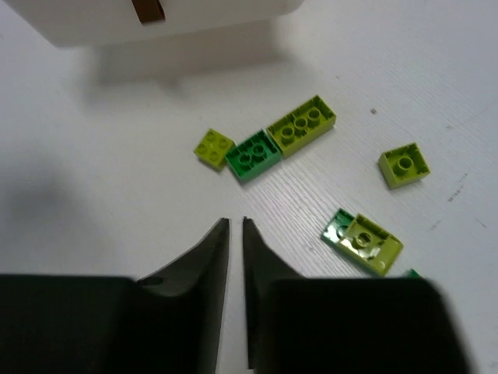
Operator: To move the view from the green lego located at [313, 118] over to the yellow-green lego located at [215, 144], should the camera pan right or left?
Robot: Left
Operator: If this photo were mirrored left-to-right, would the yellow-green lego located at [215, 144] appear on the left or right of the green lego located at [313, 118]?
Robot: Right
